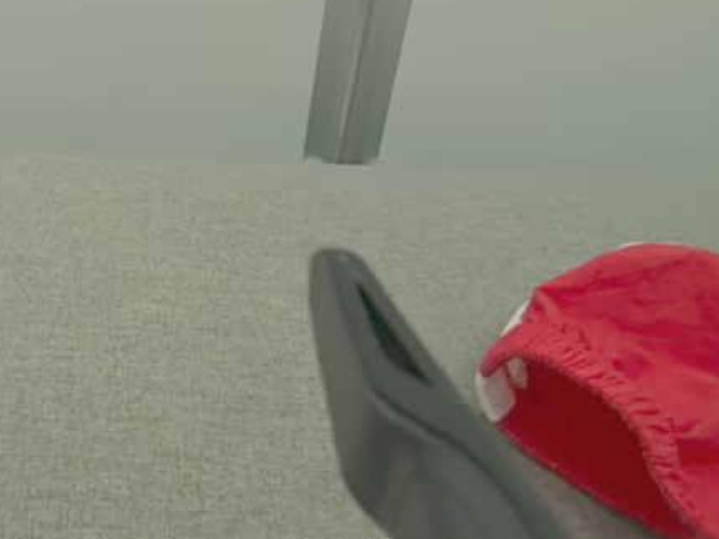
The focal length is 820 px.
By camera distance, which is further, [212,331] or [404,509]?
[212,331]

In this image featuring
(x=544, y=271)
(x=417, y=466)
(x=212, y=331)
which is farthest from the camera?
(x=544, y=271)

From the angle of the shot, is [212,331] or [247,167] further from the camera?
[247,167]

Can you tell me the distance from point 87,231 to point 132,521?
0.577 ft

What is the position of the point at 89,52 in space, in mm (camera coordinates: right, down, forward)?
(-241, -200, 708)

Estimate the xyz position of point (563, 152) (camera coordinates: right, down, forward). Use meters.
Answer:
(0.193, -0.117, 0.886)

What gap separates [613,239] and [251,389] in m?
0.231

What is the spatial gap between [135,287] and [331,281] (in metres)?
0.254

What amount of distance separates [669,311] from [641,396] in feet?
0.234

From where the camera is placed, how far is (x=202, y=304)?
1.106ft

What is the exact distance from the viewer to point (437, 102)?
2.704 ft

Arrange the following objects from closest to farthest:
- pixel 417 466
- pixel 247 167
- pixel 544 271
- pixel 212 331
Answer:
pixel 417 466 → pixel 212 331 → pixel 544 271 → pixel 247 167

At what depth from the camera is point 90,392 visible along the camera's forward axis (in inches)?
11.05

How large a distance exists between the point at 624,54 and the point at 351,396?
32.22 inches

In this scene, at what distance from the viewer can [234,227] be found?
15.87 inches

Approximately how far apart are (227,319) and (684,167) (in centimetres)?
71.1

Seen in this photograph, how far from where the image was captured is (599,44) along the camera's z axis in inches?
32.78

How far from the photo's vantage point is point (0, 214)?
0.374 m

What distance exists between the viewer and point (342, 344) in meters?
0.096

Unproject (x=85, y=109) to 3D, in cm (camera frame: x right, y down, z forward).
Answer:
(-25.3, -15.3, 73.4)

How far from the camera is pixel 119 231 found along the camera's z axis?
38.1 cm

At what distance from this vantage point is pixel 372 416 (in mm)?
86
